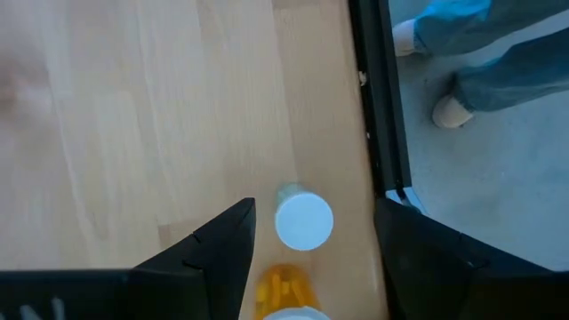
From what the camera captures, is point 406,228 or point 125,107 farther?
point 125,107

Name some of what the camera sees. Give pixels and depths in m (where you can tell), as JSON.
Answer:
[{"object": "orange bottle", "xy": [284, 286], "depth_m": 0.181}, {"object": "clear white-capped bottle", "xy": [303, 220]}]

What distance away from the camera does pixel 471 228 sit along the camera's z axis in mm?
1051

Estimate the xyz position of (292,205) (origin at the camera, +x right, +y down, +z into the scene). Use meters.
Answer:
(0.002, 0.019, 0.129)

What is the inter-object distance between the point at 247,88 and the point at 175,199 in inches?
3.36

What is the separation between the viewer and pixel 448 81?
3.270 feet

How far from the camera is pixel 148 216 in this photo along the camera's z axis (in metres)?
0.18

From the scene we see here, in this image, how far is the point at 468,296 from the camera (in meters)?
0.05

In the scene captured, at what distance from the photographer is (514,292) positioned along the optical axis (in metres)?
0.04

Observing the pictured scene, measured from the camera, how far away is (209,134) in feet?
0.61

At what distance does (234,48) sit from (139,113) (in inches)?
2.88

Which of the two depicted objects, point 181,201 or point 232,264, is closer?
point 232,264

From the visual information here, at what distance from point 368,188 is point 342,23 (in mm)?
113

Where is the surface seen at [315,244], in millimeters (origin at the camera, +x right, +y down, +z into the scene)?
(13, 37, 130)

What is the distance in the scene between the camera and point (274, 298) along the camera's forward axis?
0.579ft

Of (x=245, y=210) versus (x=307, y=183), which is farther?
(x=307, y=183)

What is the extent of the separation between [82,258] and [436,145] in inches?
42.43

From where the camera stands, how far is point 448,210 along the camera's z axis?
1.04m
